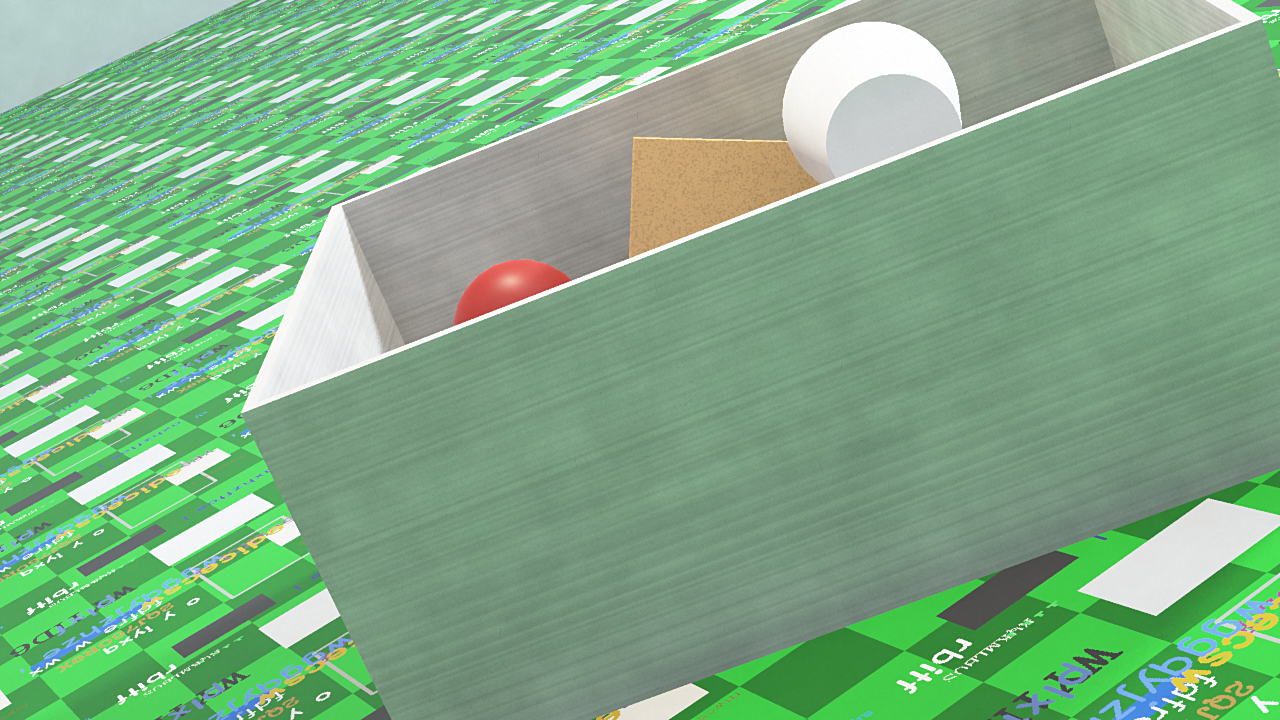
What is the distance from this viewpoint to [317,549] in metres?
0.81

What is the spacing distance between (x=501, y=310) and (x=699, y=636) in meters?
0.15

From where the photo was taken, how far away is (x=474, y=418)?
31.11 inches

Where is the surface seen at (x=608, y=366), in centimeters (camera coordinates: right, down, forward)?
(-1.2, 0.2, 78.5)

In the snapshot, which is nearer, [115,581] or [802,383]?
[802,383]

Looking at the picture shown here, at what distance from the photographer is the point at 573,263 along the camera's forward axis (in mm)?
1078

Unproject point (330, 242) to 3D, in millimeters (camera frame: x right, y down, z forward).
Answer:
(-149, -57, 1010)

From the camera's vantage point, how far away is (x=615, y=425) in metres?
0.79

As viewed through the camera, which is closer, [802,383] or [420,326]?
[802,383]

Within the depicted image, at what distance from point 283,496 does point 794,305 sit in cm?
20.7

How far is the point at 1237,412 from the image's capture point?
0.80 m

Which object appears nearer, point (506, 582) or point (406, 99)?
point (506, 582)

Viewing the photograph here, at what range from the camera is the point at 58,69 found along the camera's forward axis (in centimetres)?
389.4

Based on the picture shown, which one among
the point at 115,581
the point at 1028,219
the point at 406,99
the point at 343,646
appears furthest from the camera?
the point at 406,99

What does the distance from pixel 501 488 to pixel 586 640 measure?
0.237ft

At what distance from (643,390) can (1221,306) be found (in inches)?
8.59

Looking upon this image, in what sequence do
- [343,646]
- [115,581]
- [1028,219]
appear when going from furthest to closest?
[115,581] > [343,646] > [1028,219]

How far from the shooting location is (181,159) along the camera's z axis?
2.54 m

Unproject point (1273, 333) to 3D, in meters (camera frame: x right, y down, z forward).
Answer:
(0.238, -0.010, 0.787)

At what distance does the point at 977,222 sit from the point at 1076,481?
112 mm

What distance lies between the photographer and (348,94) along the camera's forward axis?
2506 millimetres

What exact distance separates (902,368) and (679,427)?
87mm

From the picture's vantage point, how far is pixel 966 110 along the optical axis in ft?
3.47
